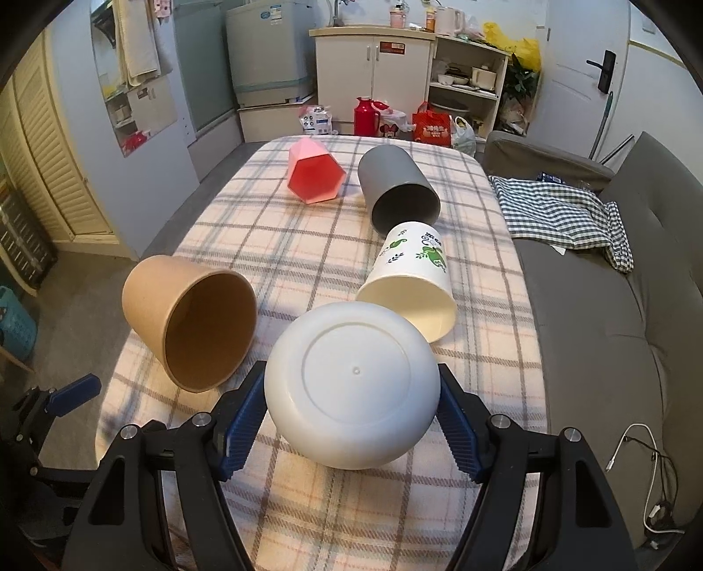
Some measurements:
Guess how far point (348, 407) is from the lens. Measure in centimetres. About 8.7 centimetres.
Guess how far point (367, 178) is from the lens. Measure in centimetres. About 26.6 centimetres.
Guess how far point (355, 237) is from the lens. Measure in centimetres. About 28.2 centimetres.
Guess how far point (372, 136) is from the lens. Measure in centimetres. About 137.5 centimetres.
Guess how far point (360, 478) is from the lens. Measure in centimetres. About 15.2 centimetres.
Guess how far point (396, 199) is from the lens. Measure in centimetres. About 27.5 centimetres.
